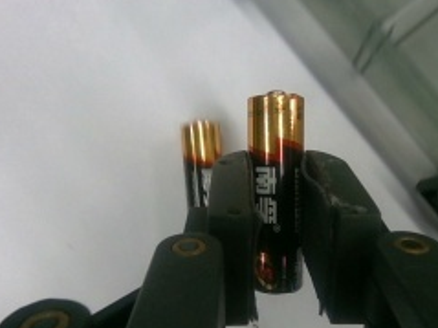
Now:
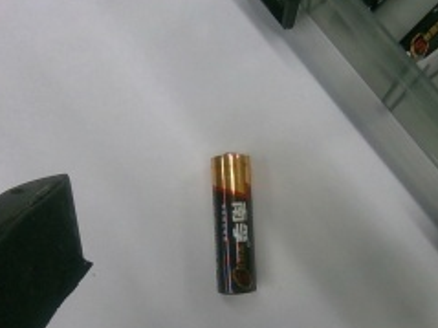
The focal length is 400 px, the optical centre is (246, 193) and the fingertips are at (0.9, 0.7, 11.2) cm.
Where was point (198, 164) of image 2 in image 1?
[167, 129]
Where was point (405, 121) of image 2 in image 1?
[375, 85]
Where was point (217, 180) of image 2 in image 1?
[187, 149]
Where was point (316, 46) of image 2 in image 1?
[285, 5]
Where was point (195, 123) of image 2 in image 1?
[163, 89]
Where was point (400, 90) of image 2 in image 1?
[368, 54]
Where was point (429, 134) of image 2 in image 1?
[398, 98]
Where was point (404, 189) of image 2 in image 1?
[374, 153]
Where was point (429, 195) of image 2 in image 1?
[399, 159]
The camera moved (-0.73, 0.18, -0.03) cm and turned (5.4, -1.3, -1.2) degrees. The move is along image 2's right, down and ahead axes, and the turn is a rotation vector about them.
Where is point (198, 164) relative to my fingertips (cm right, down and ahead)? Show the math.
Match in image 1: (167, 129)
Lens distortion: small
Without the rotation = (167, 129) rotated by (-5.4, 1.3, 1.2) degrees = (178, 166)
Disparity in x = 178 - 198 = -20 px
Pixels from centre = 178 - 246 = -68 px
Depth = (focal length * move right - pixels from centre * move ahead) / disparity = (400 * (-0.73) - (-68) * (-0.03)) / (-20) = (-292 - 2.04) / (-20) = -294.04 / (-20) = 14.7 cm
Right of the camera = (x - centre x) * depth / focal length = (198 - 246) * 14.7 / 400 = -1.8 cm
Down from the camera = (y - centre y) * depth / focal length = (164 - 193) * 14.7 / 400 = -1.1 cm
From the fingertips = (right, down, depth) - fingertips = (-1.8, -1.1, 14.7) - (0.9, 0.7, 11.2) = (-2.7, -1.8, 3.5) cm
Between the fingers? no
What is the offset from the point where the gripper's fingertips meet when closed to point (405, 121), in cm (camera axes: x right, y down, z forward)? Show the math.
Match in image 1: (375, 85)
Lens distortion: small
Without the rotation = (375, 85) rotated by (-5.4, 1.3, 1.2) degrees = (384, 127)
Disparity in x = 384 - 405 = -21 px
Pixels from centre = 384 - 246 = 138 px
Depth = (focal length * move right - pixels from centre * move ahead) / disparity = (400 * (-0.73) - 138 * (-0.03)) / (-21) = (-292 - (-4.14)) / (-21) = -287.86 / (-21) = 13.7 cm
Right of the camera = (x - centre x) * depth / focal length = (405 - 246) * 13.7 / 400 = 5.4 cm
Down from the camera = (y - centre y) * depth / focal length = (121 - 193) * 13.7 / 400 = -2.5 cm
From the fingertips = (right, down, depth) - fingertips = (5.4, -2.5, 13.7) - (0.9, 0.7, 11.2) = (4.5, -3.2, 2.5) cm
Between the fingers? no
